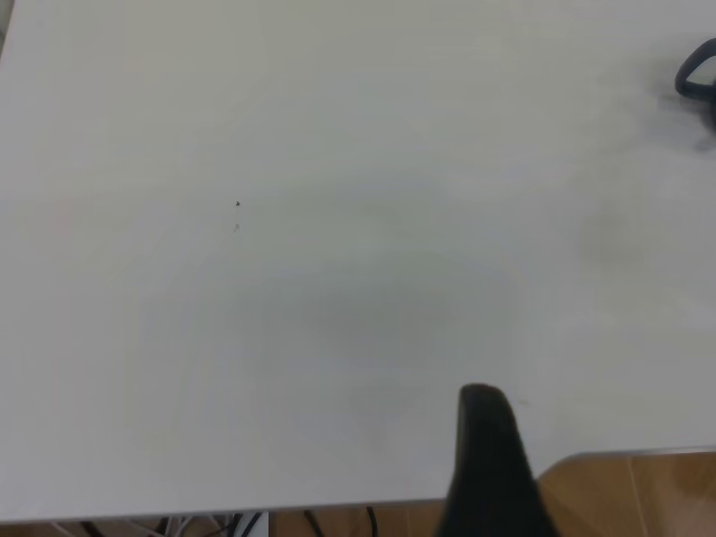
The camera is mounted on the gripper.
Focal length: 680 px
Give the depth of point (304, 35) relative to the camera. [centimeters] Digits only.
64.2
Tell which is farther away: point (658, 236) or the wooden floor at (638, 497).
wooden floor at (638, 497)
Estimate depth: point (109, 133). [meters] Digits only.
0.596
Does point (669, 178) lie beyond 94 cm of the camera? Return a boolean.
False
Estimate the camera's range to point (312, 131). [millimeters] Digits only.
594
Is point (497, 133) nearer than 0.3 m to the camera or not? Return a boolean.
False
